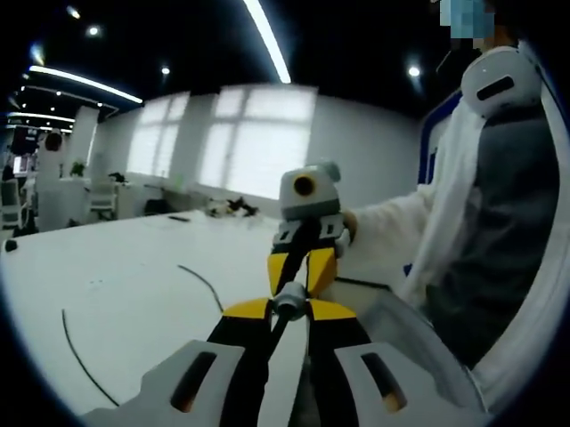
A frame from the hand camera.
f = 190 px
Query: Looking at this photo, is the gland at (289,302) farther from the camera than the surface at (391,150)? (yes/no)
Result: No.
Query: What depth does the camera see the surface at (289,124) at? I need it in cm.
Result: 238.2 cm.
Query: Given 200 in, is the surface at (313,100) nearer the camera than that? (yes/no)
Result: Yes.
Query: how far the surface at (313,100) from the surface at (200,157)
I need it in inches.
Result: 74.6 in.
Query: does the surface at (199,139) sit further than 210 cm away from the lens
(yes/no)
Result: Yes.
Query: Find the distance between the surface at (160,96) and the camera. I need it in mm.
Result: 2663 mm.
